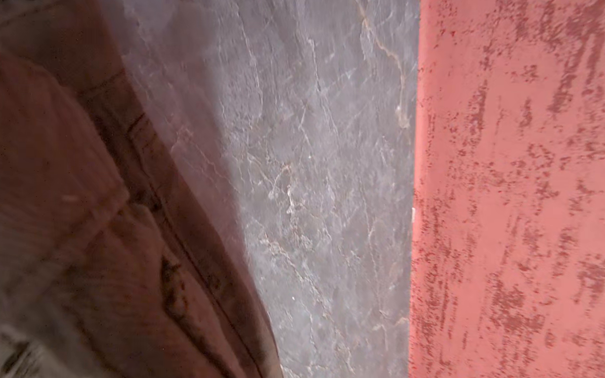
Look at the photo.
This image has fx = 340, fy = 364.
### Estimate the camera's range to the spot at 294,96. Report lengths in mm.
251

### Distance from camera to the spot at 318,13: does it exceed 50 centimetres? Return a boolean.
false

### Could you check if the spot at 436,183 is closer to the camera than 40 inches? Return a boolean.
true

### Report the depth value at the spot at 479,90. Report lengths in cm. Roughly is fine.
39

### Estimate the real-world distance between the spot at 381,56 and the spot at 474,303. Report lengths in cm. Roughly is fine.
33

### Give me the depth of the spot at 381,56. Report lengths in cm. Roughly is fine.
33

